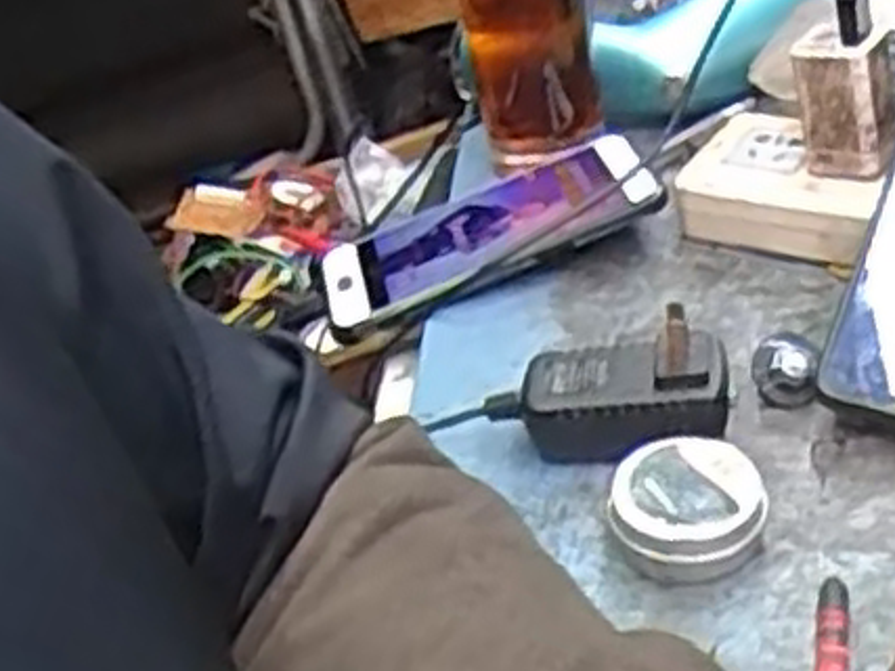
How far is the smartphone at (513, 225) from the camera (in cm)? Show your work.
Edges: (325, 307), (647, 165)
Real span across the line of sight ≈ 15.8 cm
Span in pixels = √((647 − 325)² + (307 − 165)²) = 352 px
Focal length ≈ 1430 px
Depth = focal length × real span ÷ span in pixels = 1430 × 15.8 ÷ 352 = 64.2 cm
